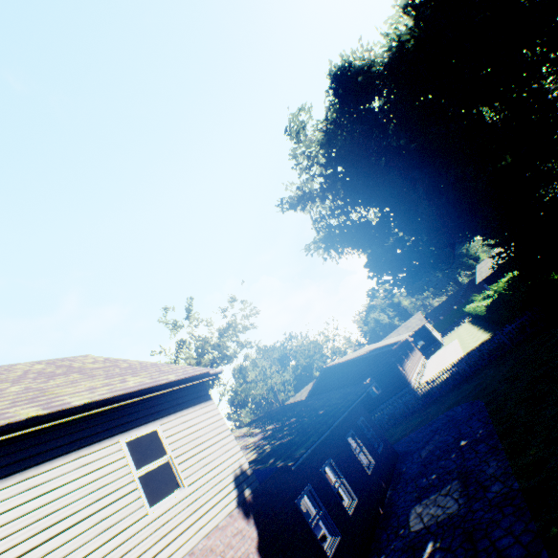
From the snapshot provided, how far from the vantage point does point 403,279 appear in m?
30.4

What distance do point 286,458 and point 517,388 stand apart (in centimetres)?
1112

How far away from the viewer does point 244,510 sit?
7.40m

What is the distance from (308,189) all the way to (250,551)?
32.5 m

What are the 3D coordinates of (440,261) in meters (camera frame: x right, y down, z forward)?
(16.08, -1.73, 30.49)

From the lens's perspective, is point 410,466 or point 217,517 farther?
point 410,466

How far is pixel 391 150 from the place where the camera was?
24849mm

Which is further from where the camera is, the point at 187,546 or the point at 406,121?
the point at 406,121

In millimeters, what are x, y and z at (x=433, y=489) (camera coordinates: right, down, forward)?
(5149, 7020, 10167)

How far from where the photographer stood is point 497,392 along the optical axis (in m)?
14.2

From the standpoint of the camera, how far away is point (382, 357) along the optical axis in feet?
90.8

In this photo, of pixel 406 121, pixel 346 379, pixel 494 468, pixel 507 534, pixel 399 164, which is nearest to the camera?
pixel 507 534

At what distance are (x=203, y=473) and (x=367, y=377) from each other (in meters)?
23.5

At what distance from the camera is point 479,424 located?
40.5 ft

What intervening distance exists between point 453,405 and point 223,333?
19.6 m

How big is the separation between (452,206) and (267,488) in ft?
84.7

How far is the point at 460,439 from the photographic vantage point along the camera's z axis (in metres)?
12.3

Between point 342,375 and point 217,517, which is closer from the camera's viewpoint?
point 217,517

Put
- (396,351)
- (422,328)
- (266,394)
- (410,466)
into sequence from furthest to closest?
(266,394) > (422,328) > (396,351) > (410,466)

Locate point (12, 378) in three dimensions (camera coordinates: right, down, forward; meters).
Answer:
(-7.51, 2.81, 8.59)

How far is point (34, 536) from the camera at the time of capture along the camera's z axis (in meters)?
4.64

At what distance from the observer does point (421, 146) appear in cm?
2530

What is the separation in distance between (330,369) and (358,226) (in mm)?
15159
